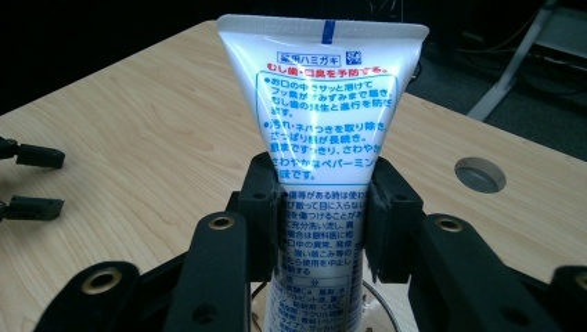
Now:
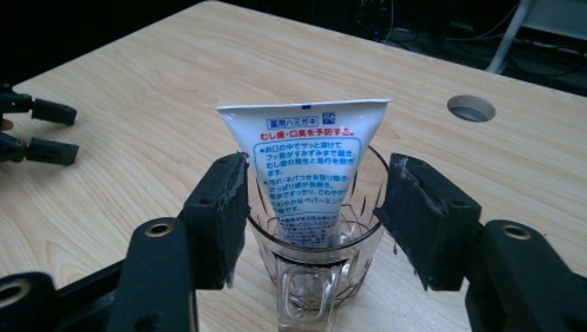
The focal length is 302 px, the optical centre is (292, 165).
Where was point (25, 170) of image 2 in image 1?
[7, 224]
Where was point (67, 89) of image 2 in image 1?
[58, 121]
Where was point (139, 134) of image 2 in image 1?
[129, 185]
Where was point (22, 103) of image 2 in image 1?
[8, 149]
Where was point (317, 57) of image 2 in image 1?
hidden
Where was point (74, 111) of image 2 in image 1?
[62, 155]
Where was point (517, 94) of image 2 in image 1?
[529, 160]
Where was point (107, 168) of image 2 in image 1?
[93, 225]
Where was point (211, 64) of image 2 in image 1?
[209, 100]
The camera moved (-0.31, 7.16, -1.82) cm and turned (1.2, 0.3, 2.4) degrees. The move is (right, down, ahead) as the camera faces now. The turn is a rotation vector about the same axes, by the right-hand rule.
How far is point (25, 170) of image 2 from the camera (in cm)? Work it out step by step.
Same point in image 1: (7, 224)
Lens distortion: small
With the camera's turn undone = (7, 224) rotated by (-1.2, -0.3, -2.4) degrees = (6, 243)
Disparity in y = 243 − 170 = 73 px
Pixels from centre = 243 − 165 = 78 px
Depth = (focal length × move down − pixels from centre × move ahead) ÷ disparity = (302 × 7.16 − 78 × (-1.82)) ÷ 73 = (2162.32 − (-141.96)) ÷ 73 = 2304.28 ÷ 73 = 31.6 cm
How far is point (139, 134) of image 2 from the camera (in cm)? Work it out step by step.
Same point in image 1: (129, 185)
Lens distortion: small
With the camera's turn undone = (129, 185) rotated by (-1.2, -0.3, -2.4) degrees = (128, 198)
Disparity in y = 198 − 134 = 64 px
Pixels from centre = 198 − 165 = 33 px
Depth = (focal length × move down − pixels from centre × move ahead) ÷ disparity = (302 × 7.16 − 33 × (-1.82)) ÷ 64 = (2162.32 − (-60.06)) ÷ 64 = 2222.38 ÷ 64 = 34.7 cm
